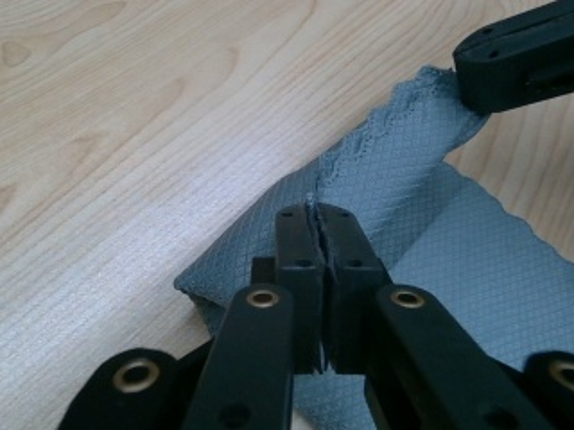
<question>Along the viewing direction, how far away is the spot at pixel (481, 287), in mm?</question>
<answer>156 millimeters.</answer>
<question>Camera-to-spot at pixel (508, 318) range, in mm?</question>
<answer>152 millimeters.</answer>
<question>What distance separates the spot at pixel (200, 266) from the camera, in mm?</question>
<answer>105 millimeters.</answer>
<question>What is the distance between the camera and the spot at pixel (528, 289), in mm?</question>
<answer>162 millimeters.</answer>
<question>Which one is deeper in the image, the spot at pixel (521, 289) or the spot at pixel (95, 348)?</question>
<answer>The spot at pixel (521, 289).</answer>
